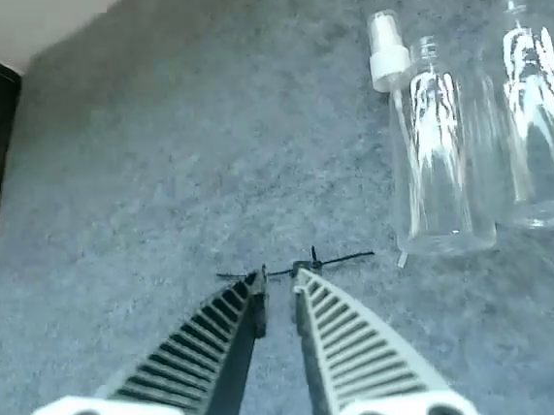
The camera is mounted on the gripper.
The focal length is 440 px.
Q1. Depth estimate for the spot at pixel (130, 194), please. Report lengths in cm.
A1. About 36.9 cm.

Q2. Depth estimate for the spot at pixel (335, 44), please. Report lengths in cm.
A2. About 28.9 cm.

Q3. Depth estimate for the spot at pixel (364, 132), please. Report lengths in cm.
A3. About 25.9 cm.

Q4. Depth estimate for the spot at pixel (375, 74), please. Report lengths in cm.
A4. About 25.8 cm.

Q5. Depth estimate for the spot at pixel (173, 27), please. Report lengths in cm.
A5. About 40.1 cm.

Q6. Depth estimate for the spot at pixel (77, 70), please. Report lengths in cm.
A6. About 48.1 cm.

